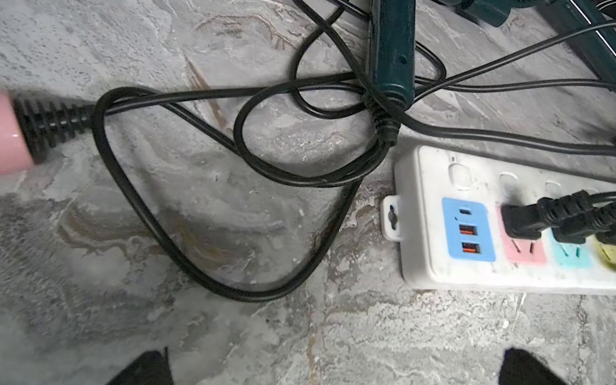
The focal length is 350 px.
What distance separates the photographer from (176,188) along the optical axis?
19.0 centimetres

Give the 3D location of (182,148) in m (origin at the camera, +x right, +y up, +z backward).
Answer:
(-0.067, 0.023, -0.197)

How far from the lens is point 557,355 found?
0.23 metres

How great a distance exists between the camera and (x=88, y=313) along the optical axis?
16.3cm

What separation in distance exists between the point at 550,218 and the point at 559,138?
0.16m

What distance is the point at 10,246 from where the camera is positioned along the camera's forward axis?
0.16 metres

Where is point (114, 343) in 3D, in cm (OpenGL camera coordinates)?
(-8.2, -6.0, -16.2)

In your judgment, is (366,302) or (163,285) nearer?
(163,285)

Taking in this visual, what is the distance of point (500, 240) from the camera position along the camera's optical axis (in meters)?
0.21

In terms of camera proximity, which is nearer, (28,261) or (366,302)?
(28,261)

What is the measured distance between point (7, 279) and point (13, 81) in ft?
0.30

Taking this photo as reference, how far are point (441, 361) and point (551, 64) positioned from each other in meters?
0.31

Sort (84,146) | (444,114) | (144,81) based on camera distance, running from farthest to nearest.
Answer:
(444,114), (144,81), (84,146)

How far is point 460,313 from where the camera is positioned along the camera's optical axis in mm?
216

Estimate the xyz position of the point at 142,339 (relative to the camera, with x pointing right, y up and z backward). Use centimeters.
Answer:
(-7.2, -6.0, -16.5)

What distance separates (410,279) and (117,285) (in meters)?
0.15

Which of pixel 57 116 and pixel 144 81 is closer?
pixel 57 116

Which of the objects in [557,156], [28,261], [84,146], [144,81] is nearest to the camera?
[28,261]

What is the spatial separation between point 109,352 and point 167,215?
0.06 m

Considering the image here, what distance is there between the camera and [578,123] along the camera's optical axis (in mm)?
321

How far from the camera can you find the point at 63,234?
16.9cm

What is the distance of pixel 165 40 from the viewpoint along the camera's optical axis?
8.47 inches

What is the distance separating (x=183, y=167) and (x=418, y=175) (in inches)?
5.26
